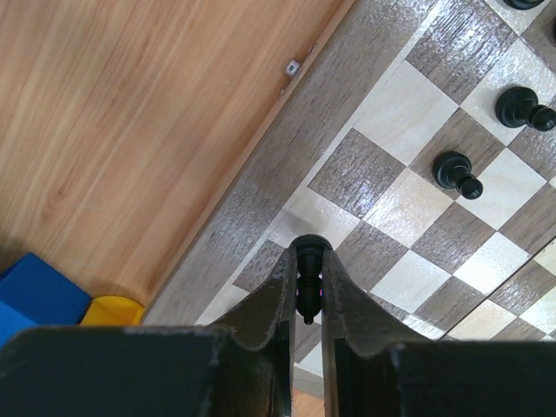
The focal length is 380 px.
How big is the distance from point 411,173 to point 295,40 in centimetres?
7.2

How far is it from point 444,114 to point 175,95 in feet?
0.363

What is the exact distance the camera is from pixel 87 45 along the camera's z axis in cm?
15.3

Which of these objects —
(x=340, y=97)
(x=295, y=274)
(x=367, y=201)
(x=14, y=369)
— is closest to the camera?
(x=14, y=369)

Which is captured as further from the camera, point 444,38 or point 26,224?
point 26,224

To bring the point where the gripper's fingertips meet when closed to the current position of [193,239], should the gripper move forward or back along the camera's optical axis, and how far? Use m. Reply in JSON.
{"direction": "forward", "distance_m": 0.024}

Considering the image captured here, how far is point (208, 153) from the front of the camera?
6.90 inches

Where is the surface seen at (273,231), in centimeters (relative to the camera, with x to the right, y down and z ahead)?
(-0.2, 1.0, 16.7)

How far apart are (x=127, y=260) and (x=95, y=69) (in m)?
0.094

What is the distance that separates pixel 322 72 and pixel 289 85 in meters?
0.019

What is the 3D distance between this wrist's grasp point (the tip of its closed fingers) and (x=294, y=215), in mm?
23

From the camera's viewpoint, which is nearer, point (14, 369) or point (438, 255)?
point (14, 369)

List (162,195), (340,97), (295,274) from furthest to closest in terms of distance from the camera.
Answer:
(162,195)
(340,97)
(295,274)

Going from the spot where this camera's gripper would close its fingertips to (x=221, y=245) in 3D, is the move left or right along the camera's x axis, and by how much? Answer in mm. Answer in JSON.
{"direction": "left", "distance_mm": 38}

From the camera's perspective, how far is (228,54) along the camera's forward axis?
0.509ft

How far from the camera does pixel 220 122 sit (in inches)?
6.63

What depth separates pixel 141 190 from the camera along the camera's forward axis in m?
0.184

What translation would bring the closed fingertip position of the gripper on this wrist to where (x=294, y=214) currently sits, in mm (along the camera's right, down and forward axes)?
(-6, -16, 15)

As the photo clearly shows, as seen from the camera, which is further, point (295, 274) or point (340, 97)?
point (340, 97)

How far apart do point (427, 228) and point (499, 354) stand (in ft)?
0.476

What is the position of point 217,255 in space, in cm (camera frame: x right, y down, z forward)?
(-2.7, 2.1, 17.3)

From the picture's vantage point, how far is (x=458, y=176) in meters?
0.144

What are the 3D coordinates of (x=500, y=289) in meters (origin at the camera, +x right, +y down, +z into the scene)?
(0.118, 0.043, 0.187)

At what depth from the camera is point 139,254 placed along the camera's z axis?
20.2 centimetres

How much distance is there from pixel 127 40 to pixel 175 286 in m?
0.107

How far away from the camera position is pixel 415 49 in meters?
0.131

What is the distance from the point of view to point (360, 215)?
164 mm
